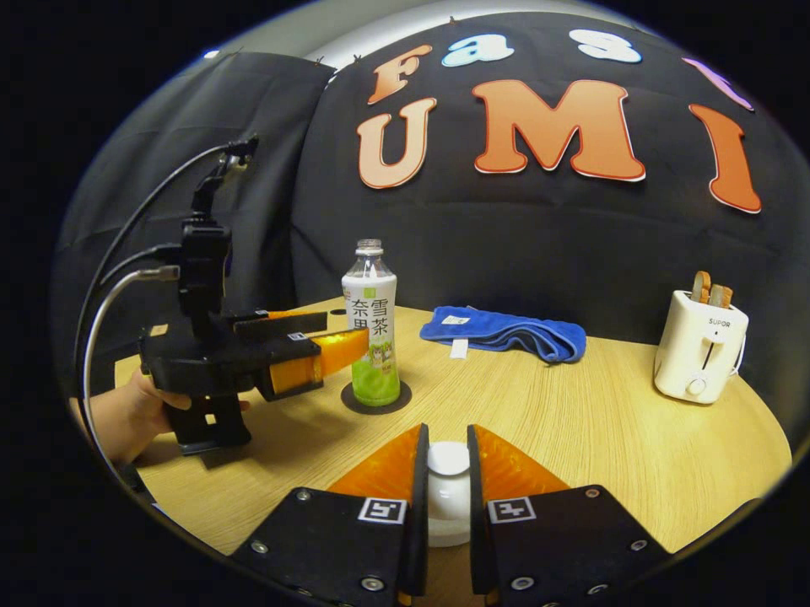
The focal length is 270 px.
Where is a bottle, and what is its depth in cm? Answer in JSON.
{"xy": [369, 283], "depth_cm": 23.9}
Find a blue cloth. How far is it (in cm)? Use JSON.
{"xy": [496, 331], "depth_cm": 49.3}
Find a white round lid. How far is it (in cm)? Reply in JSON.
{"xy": [447, 453], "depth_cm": 11.8}
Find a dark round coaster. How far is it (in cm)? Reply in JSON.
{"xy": [350, 401], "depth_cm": 30.3}
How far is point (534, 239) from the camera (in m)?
0.51
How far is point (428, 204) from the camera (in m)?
0.60
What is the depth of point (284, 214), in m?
0.85
